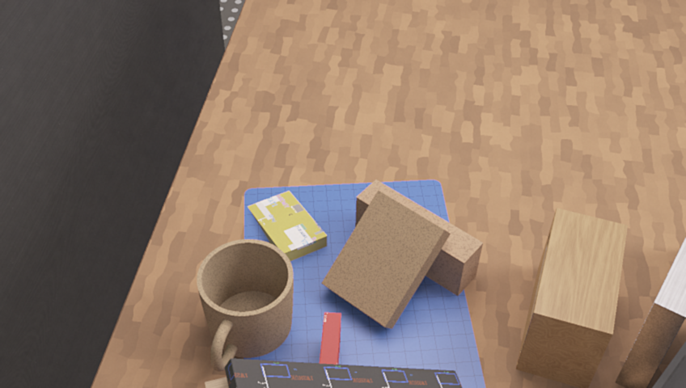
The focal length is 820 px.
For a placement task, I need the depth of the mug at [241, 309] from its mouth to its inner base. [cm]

7cm

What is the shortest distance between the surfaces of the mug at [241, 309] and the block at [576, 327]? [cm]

21cm

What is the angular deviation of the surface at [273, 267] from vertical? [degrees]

2°

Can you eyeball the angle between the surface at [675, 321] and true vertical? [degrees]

0°

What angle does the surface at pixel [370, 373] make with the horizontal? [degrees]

28°

